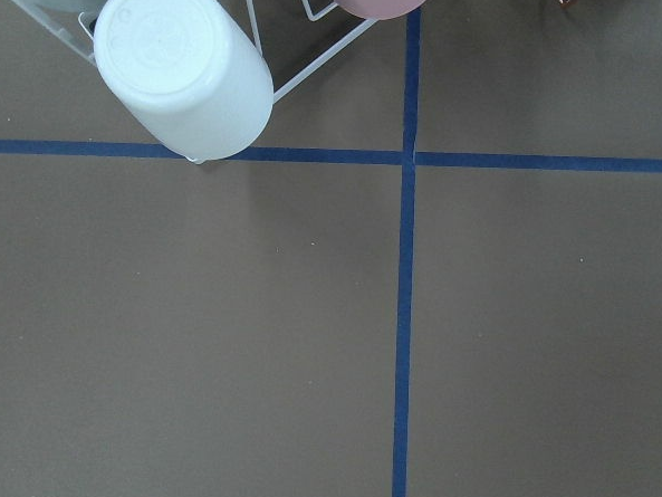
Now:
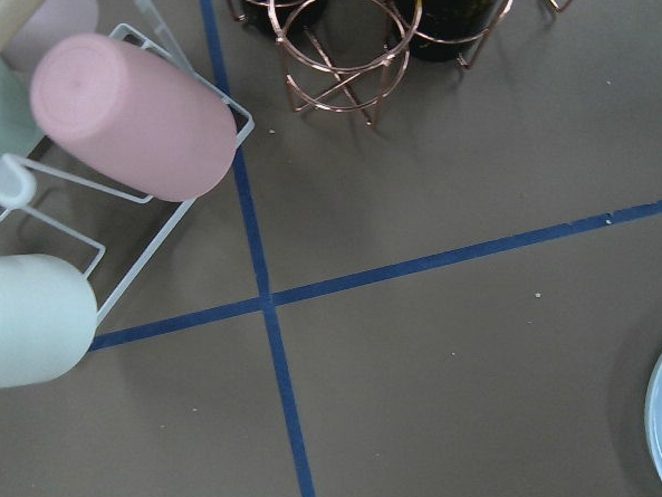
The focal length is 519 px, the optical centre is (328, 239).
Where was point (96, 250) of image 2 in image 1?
hidden
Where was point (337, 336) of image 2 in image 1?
[469, 211]
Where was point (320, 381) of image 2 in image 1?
[441, 250]
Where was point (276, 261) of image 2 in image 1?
[427, 120]
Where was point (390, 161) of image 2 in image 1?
[571, 47]
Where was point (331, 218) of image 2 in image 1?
[495, 90]
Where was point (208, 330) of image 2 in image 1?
[342, 170]
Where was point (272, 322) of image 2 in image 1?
[409, 180]
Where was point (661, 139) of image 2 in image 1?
out of view
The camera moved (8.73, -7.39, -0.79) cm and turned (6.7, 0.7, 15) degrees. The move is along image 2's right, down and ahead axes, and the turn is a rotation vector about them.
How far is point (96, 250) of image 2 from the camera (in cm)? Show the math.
In image 1: hidden, so can't triangulate
Depth ≈ 39.2 cm
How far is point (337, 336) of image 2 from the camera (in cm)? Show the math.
In image 1: (469, 211)
Lens distortion: small
Without the rotation = (469, 211) rotated by (-6.7, -0.7, -15) degrees = (458, 237)
Parallax in x = 458 − 337 = 121 px
Pixels from centre = 458 − 328 = 130 px
Depth = (focal length × move right − pixels from centre × move ahead) ÷ parallax = (519 × 8.73 − 130 × (-0.79)) ÷ 121 = (4530.87 − (-102.7)) ÷ 121 = 4633.57 ÷ 121 = 38.3 cm
